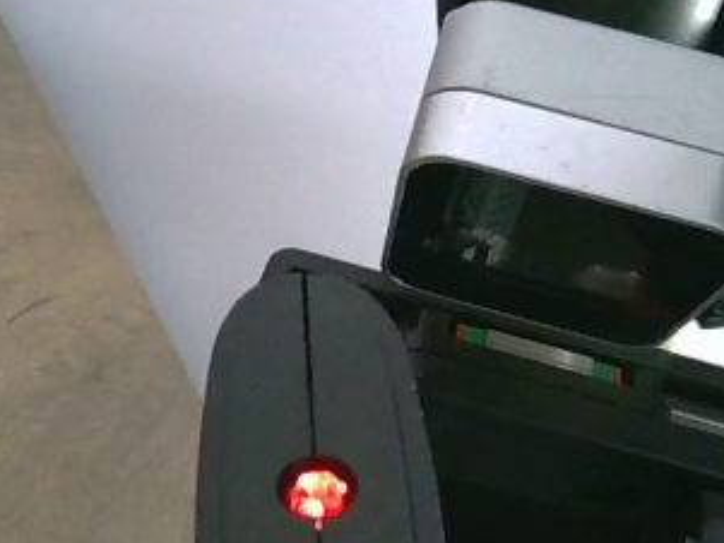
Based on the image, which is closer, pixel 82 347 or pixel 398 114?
pixel 82 347

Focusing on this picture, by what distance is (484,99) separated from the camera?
0.116 meters

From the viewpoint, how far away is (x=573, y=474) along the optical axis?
0.163 m

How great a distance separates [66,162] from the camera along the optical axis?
69.4 cm

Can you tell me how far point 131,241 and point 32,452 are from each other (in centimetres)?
33.9

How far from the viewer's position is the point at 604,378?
0.551 feet

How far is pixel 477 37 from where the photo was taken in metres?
0.119

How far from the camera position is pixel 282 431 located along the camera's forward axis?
0.200 feet

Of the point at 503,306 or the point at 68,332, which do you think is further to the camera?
the point at 68,332

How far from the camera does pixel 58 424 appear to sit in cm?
49.6

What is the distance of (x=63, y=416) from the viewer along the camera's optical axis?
50.7 centimetres

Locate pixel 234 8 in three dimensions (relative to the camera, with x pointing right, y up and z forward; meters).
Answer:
(-0.101, 0.206, 0.749)

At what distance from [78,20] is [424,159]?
0.702 metres

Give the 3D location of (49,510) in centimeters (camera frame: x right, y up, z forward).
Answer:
(-15.3, -11.7, 44.7)

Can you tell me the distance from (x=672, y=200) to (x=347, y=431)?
64 millimetres

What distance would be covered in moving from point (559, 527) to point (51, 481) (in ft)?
1.161

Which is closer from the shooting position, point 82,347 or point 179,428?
point 82,347

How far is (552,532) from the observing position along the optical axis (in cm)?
17.3

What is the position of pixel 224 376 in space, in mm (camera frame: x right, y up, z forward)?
(-10, -7, 65)

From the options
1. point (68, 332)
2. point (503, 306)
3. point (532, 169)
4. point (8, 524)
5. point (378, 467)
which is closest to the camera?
point (378, 467)

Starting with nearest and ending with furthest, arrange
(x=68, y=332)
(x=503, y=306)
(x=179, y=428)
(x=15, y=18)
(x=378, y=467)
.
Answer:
(x=378, y=467), (x=503, y=306), (x=68, y=332), (x=179, y=428), (x=15, y=18)

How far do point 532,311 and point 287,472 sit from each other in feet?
0.334

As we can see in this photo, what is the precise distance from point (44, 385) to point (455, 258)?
1.341 feet
